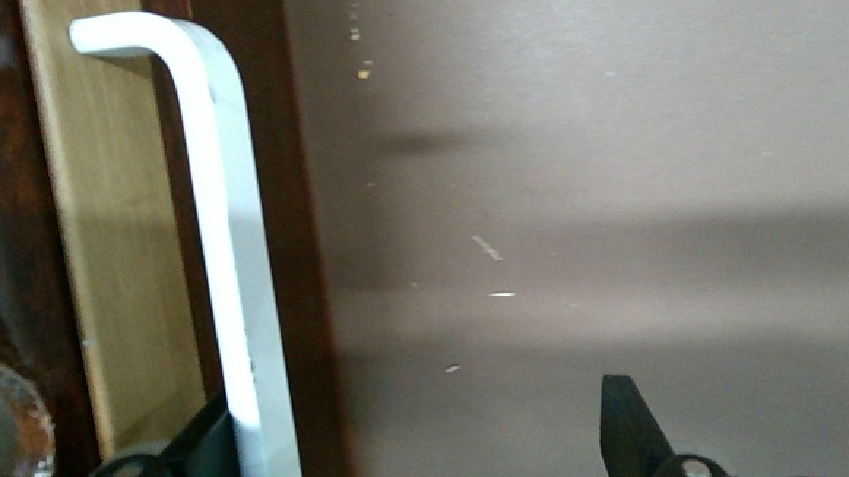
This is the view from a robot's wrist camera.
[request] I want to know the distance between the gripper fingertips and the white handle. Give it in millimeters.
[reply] The gap is 106 millimetres.
